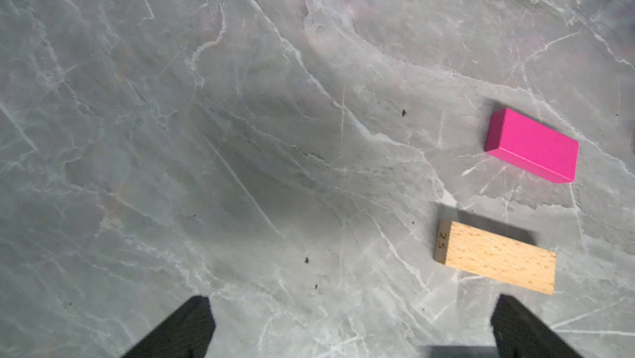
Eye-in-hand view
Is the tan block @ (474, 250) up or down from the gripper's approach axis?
It's down.

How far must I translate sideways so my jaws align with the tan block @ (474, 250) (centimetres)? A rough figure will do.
That's 7 cm right.

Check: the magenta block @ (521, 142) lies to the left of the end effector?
no

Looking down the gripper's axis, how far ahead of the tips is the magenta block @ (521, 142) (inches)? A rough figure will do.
Around 4 in to go.

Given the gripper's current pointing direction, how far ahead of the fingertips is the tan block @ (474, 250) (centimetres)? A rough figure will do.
7 cm ahead.

